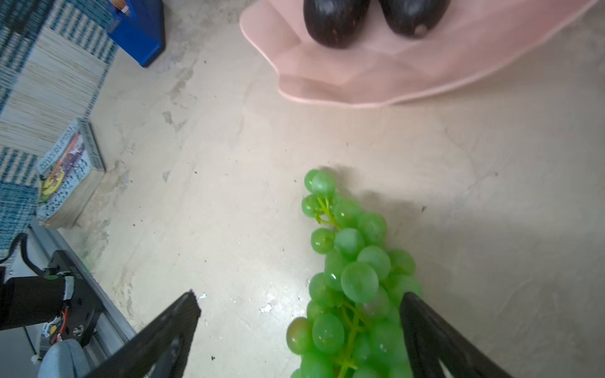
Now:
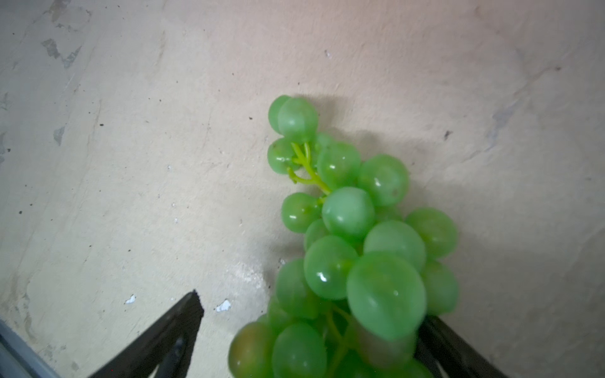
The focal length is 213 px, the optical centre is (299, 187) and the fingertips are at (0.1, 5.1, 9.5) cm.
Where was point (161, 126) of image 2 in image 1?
[235, 178]
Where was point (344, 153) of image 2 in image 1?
[350, 207]
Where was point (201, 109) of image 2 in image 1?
[263, 171]
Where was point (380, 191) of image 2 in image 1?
[368, 233]
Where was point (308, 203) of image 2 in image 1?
[328, 235]
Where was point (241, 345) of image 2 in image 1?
[293, 329]
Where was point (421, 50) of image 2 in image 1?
[409, 151]
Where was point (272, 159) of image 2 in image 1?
[304, 208]
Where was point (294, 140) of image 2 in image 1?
[319, 196]
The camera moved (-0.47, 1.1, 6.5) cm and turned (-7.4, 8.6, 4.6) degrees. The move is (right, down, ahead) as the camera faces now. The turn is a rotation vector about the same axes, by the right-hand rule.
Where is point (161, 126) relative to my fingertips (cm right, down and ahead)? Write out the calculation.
Same point in image 1: (235, 178)
Lens distortion: small
Without the rotation = (235, 178) rotated by (7.4, -8.6, -4.6) degrees = (195, 156)
Parallax in x = 195 − 161 = 34 px
Pixels from centre = 195 − 299 = -104 px
Depth = (focal length × move right − pixels from centre × move ahead) / parallax = (213 × (-0.47) − (-104) × 6.5) / 34 = (-100.11 − (-676)) / 34 = 575.89 / 34 = 16.9 cm
Right of the camera ≈ -11.0 cm
Down from the camera ≈ -4.5 cm
Offset = (right, down, depth) − fingertips = (-11.0, -4.5, 16.9) − (0.1, 5.1, 9.5) = (-11.1, -9.6, 7.4) cm
Between the fingers? no
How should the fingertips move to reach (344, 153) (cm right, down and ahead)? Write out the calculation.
Same point in image 1: (350, 207)
Lens distortion: small, but non-square pixels can throw off triangulation
Depth ≈ 8.8 cm
Right of the camera = (x − centre x) × depth / focal length = (344 − 299) × 8.8 / 213 = 1.9 cm
Down from the camera = (y − centre y) × depth / focal length = (153 − 187) × 8.8 / 213 = -1.4 cm
Offset = (right, down, depth) − fingertips = (1.9, -1.4, 8.8) − (0.1, 5.1, 9.5) = (1.8, -6.5, -0.7) cm
Between the fingers? no
